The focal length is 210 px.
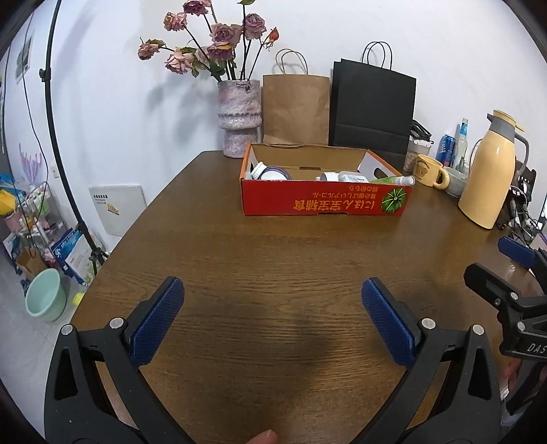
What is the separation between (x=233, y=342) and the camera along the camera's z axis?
0.602ft

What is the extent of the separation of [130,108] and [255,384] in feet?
3.028

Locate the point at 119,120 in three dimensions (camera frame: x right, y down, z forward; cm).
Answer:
(-63.3, -39.8, 63.6)

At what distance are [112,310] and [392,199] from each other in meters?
0.489

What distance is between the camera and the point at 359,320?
0.664ft

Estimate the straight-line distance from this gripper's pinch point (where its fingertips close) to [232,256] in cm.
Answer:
16.6

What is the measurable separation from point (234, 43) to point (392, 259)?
55.7 cm

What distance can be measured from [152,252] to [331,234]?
0.284 metres

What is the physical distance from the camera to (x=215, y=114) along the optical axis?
2.106 feet

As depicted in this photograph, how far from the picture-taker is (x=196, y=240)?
1.017 ft

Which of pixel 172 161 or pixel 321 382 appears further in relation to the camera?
pixel 172 161

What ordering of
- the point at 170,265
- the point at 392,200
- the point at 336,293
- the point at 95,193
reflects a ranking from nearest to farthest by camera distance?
the point at 336,293 → the point at 170,265 → the point at 392,200 → the point at 95,193

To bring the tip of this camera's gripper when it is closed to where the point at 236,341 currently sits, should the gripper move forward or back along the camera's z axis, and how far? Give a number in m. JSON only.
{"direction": "forward", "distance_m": 0.054}

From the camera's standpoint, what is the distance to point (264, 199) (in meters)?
0.346

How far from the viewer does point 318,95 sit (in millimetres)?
540

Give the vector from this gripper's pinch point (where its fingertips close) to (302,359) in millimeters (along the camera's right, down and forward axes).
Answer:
(29, 104, 39)

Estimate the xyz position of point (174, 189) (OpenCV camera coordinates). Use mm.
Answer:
(-229, -64, 453)

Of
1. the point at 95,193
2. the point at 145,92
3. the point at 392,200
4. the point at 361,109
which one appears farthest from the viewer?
the point at 95,193

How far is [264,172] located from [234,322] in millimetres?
294

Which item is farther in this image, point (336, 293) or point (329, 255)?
point (329, 255)

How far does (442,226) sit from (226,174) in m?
0.535

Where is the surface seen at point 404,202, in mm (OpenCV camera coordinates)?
(264, -28, 362)

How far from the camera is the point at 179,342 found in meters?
0.176

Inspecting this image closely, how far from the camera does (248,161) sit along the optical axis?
0.417 meters

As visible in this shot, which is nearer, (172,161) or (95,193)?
(172,161)

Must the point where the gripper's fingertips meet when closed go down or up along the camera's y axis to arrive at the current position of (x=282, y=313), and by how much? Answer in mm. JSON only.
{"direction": "down", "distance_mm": 72}

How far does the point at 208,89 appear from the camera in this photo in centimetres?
59.3
